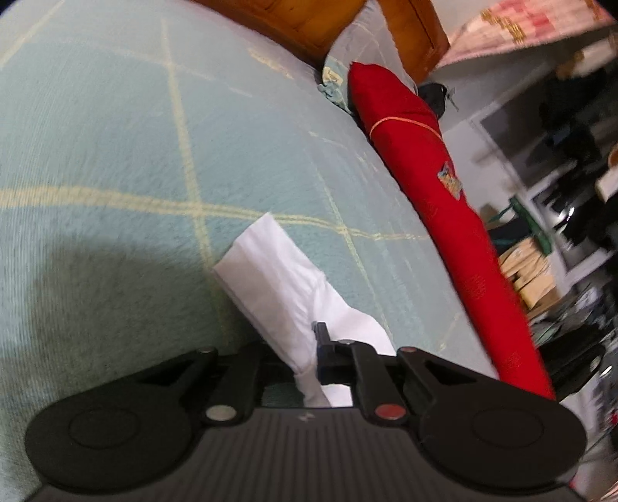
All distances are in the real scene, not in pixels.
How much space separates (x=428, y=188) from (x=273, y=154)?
0.42 metres

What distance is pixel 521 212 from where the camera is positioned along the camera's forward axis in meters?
1.39

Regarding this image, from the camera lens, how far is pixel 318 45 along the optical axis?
68.2cm

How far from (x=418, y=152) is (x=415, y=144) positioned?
22 millimetres

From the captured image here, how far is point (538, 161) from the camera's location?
5.315 ft

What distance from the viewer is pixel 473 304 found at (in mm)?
492

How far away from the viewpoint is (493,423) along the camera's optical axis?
0.05 metres

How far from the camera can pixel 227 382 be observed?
0.242ft

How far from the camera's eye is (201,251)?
139 millimetres

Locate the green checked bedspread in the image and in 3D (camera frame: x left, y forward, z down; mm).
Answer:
(135, 154), at (93, 131, -59)

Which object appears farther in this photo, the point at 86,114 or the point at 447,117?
the point at 447,117

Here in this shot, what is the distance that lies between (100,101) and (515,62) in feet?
8.00

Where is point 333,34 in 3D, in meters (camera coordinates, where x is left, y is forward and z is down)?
(-0.082, 0.652, -0.663)

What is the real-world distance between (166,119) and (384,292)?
0.24 metres

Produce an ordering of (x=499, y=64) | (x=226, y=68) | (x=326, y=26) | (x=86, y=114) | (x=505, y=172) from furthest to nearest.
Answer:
(x=505, y=172), (x=499, y=64), (x=326, y=26), (x=226, y=68), (x=86, y=114)

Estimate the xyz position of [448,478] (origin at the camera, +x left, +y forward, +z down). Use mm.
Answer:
(-27, 38, 40)

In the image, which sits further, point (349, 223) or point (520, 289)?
point (520, 289)

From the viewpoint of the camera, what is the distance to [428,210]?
553 mm
